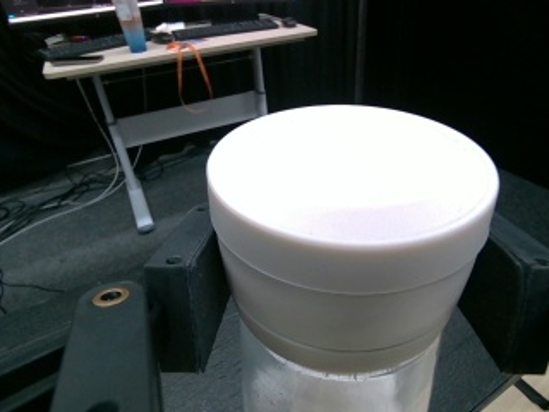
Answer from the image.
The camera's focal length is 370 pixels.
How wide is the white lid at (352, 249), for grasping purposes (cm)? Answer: roughly 5.2 centimeters
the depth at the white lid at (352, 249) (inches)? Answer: I'd estimate 2.3 inches.
